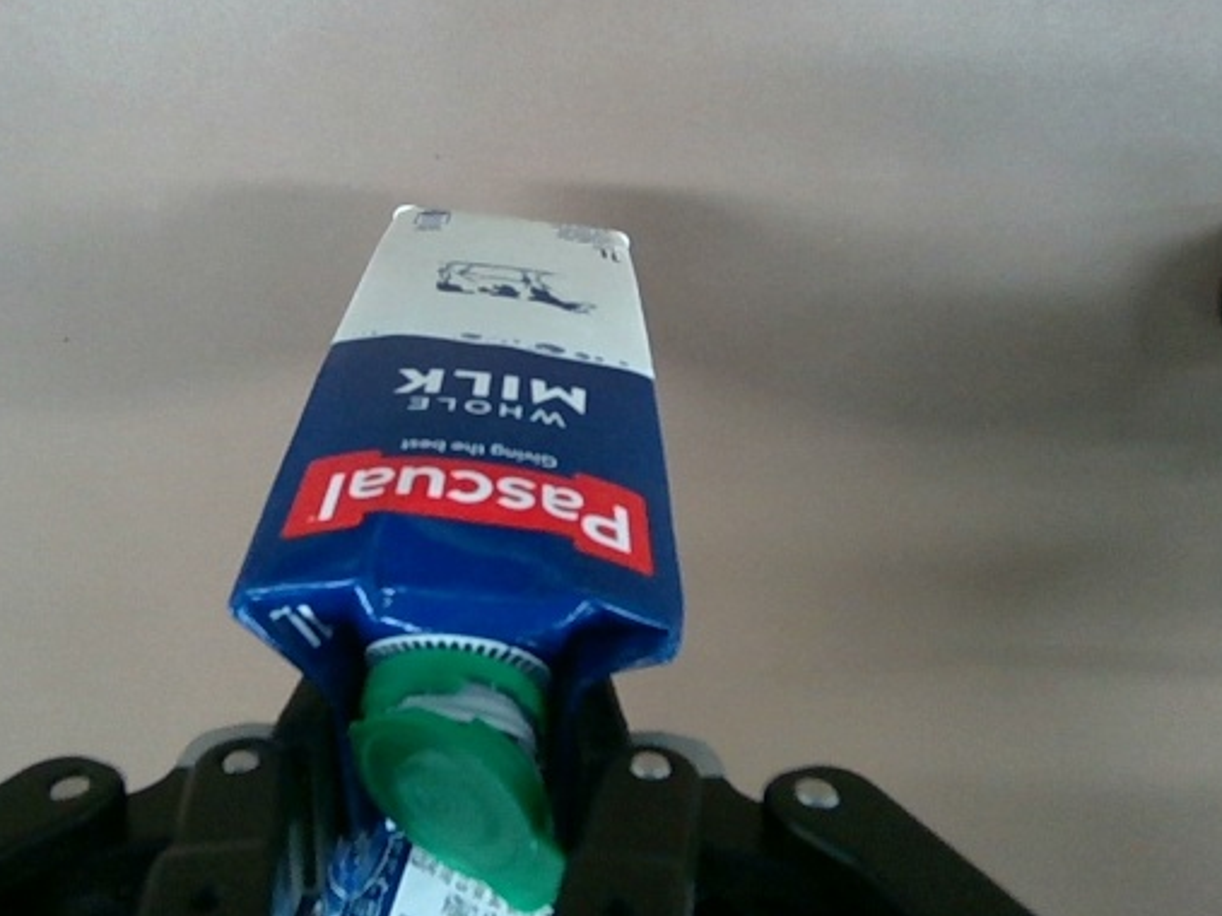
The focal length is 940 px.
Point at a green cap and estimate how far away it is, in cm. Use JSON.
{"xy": [461, 791], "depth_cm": 12.5}
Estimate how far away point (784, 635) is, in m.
0.519
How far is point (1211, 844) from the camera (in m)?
0.569
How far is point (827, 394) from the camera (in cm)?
46.6
